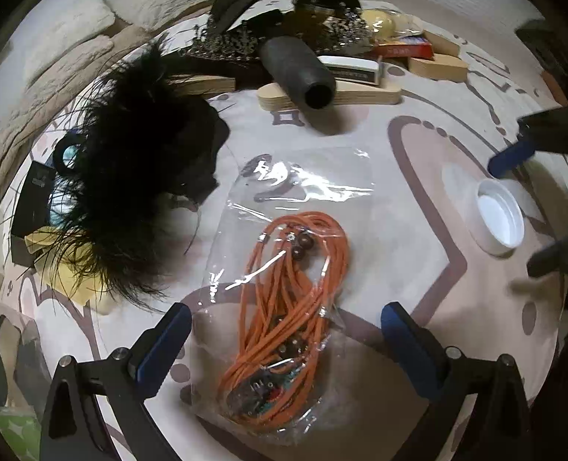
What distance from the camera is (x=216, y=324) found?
0.116m

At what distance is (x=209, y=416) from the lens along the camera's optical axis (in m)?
0.091

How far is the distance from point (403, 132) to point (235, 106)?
5.94 inches

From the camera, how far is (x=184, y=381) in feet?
0.341

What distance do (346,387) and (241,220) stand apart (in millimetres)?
114

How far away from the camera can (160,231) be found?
14.4cm

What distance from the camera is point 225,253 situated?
0.435 feet

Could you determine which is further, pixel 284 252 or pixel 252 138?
pixel 252 138

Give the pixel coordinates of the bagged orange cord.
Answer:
(287,308)

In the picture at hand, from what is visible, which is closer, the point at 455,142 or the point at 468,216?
the point at 468,216

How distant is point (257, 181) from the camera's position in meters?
0.150

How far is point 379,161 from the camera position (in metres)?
0.146

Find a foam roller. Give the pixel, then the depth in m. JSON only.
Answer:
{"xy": [298, 73], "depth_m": 0.133}

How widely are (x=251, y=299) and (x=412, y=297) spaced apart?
3.48 inches

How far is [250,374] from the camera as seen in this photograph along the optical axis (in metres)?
0.096

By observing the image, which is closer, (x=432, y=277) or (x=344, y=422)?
(x=344, y=422)

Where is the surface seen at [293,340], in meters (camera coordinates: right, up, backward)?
(0.004, -0.052, -0.100)

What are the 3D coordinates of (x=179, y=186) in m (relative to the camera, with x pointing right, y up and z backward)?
(-0.072, 0.031, -0.144)

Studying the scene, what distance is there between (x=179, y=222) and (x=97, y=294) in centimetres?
9.6
